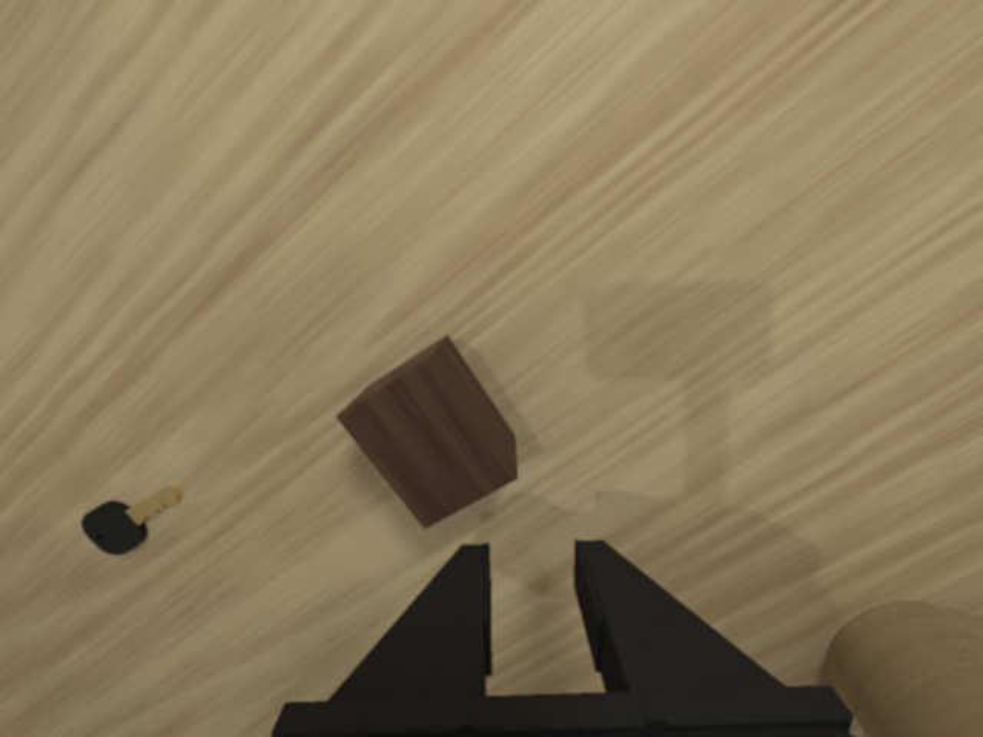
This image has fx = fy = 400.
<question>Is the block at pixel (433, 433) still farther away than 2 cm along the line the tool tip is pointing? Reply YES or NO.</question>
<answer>NO</answer>
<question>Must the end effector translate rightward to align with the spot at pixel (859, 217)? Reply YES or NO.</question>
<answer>YES</answer>
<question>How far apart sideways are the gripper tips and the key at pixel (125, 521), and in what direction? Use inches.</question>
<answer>6.8 in to the left</answer>
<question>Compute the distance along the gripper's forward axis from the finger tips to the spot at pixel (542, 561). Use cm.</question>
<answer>4.2 cm</answer>
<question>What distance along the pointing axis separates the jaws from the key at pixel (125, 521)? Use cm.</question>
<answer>4.5 cm</answer>
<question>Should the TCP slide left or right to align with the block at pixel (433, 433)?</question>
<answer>Left</answer>
